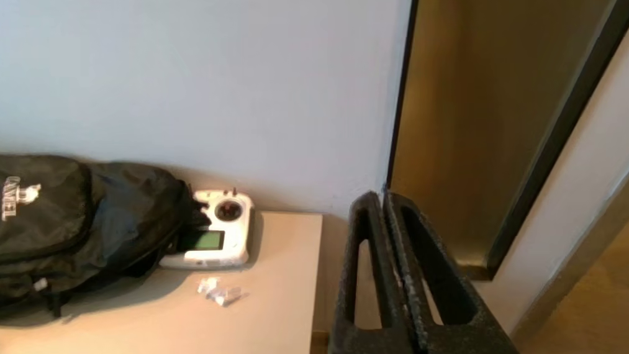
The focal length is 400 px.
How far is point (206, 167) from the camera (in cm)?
78.7
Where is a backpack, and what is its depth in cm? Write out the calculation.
Pixel: (77, 222)
Endpoints: (63, 304), (77, 160)
Apparent size = √((77 - 63)² + (304 - 160)²) = 145 px
Actual size ≈ 27.2 cm
Distance from the camera = focal length · actual size / apparent size = 400 · 27.2 / 145 = 75.0 cm
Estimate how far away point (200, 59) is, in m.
0.616
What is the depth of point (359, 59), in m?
0.605
